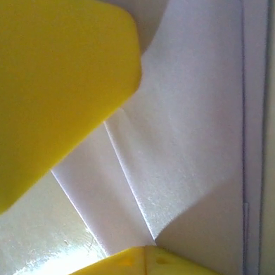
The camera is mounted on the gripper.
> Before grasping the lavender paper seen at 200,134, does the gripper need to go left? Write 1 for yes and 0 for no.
0
